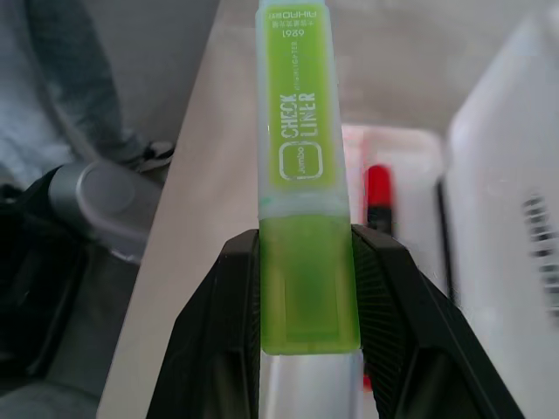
Measured from the camera, the spot at 27,124 is 66 centimetres away.
Of the spot at 25,121 and the spot at 158,217, nearest the camera position is the spot at 158,217.
Straight-line distance, the spot at 334,156 to the spot at 158,217: 15 centimetres.
The camera is separated from the spot at 451,258 by 20 centimetres.
The range from the camera to the spot at 334,156 is 10 centimetres.
Comparing the spot at 51,229 with the spot at 445,133, the nearer to the camera is the spot at 445,133.
